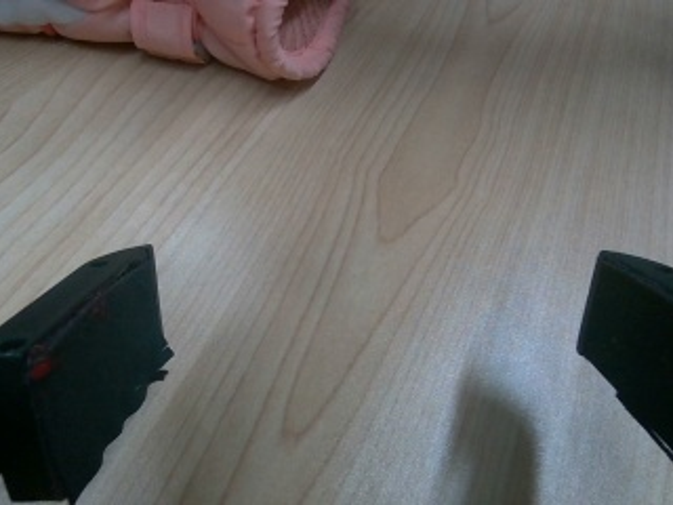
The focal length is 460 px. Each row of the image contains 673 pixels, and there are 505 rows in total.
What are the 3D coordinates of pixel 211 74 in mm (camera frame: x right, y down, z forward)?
(-46, -65, 165)

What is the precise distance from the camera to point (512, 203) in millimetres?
143

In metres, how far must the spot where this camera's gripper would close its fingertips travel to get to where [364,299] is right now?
0.008

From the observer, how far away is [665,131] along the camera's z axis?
16.8 centimetres

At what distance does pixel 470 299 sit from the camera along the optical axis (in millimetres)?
123

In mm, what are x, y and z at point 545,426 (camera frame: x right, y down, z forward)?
(48, 40, 106)

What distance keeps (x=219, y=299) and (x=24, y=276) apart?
0.168 feet

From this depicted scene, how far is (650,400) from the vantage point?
75 mm

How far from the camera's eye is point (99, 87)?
6.17 inches

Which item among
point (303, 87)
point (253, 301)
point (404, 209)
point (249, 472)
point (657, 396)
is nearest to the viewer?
point (657, 396)

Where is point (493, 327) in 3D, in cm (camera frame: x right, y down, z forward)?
(4.1, 1.9, 11.9)

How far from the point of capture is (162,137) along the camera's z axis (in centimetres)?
14.6

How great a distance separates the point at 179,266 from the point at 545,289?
3.93 inches

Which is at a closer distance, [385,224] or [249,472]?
[249,472]

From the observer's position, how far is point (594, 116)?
16.9cm

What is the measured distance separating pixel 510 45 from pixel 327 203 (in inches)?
4.58

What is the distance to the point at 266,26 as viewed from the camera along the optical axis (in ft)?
0.462

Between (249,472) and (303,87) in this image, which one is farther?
(303,87)

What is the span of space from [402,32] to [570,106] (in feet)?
0.238

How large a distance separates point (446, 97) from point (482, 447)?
0.395 feet

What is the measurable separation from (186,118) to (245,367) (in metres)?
0.089

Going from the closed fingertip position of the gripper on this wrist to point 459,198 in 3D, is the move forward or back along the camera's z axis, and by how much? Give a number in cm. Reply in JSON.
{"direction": "forward", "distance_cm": 2.8}

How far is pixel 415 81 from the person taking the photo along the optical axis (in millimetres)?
172

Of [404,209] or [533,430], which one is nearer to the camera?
[533,430]

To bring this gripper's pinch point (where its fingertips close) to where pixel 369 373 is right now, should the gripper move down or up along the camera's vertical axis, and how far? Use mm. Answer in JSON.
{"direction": "down", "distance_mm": 21}

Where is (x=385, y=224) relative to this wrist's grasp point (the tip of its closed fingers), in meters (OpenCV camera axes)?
(0.007, -0.016, 0.021)

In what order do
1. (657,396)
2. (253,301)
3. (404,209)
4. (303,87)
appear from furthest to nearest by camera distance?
(303,87)
(404,209)
(253,301)
(657,396)
